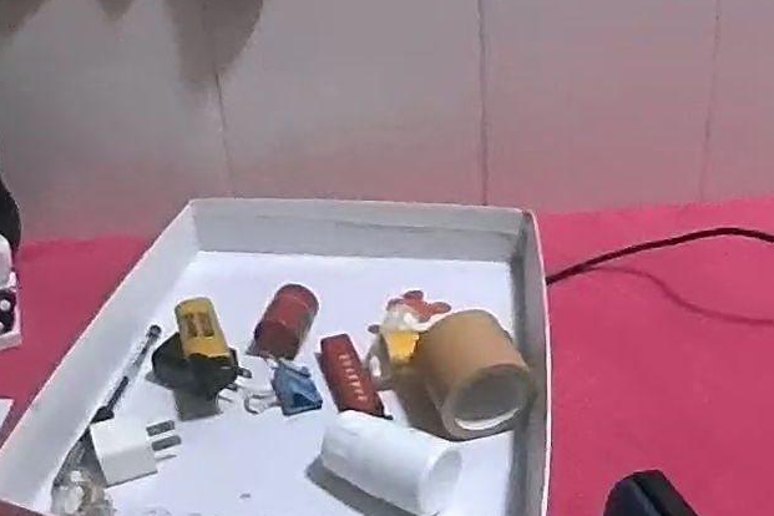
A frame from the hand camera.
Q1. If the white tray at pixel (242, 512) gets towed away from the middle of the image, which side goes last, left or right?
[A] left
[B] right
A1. [B] right

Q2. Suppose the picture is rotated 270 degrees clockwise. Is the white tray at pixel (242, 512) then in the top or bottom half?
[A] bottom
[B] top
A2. [A] bottom

